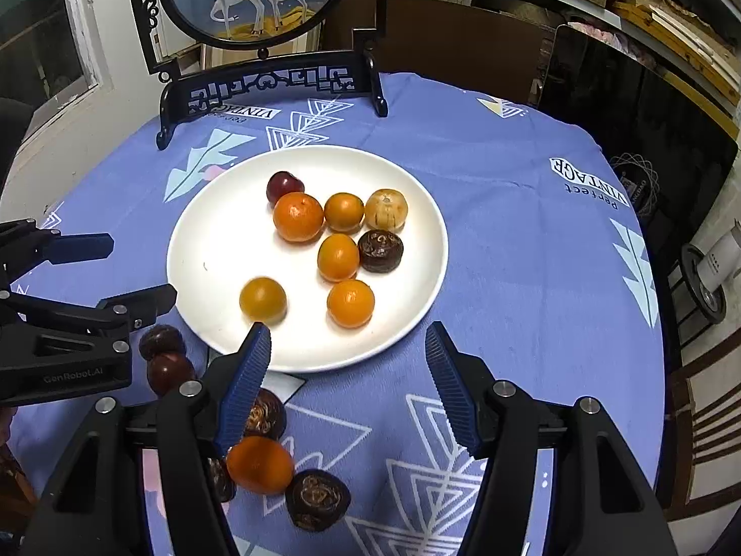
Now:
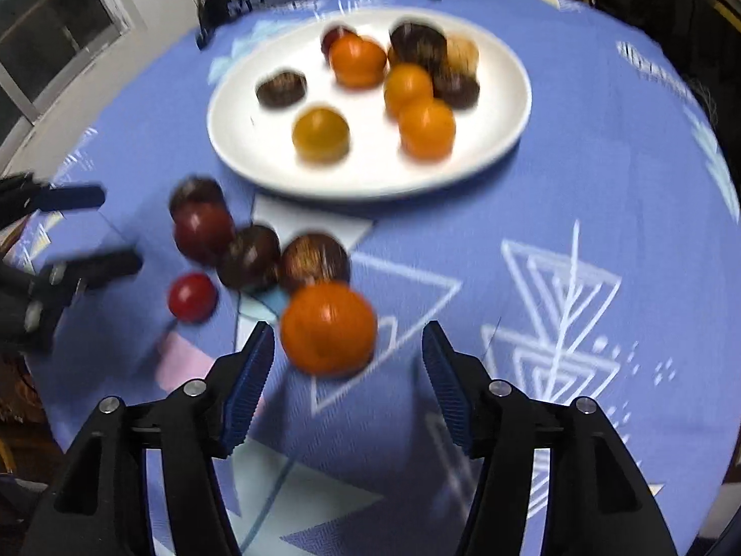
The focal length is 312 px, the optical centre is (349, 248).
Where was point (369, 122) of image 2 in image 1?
[304, 282]
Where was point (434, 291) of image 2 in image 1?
[351, 433]
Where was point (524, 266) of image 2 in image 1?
[424, 412]
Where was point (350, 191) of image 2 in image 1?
[285, 368]
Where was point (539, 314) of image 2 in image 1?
[433, 448]
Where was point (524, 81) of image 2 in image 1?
[443, 240]
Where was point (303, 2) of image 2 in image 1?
[258, 108]
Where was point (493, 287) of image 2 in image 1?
[396, 430]
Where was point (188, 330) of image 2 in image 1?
hidden
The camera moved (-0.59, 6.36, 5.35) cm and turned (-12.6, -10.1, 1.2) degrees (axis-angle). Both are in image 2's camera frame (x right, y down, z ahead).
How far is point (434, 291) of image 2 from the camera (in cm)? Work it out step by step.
Match in image 1: (351, 433)
Lens distortion: too large to triangulate
Estimated depth ≈ 16.1 cm
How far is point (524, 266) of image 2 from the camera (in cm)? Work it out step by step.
Match in image 1: (424, 412)
Lens distortion: too large to triangulate
Estimated depth ≈ 15.7 cm
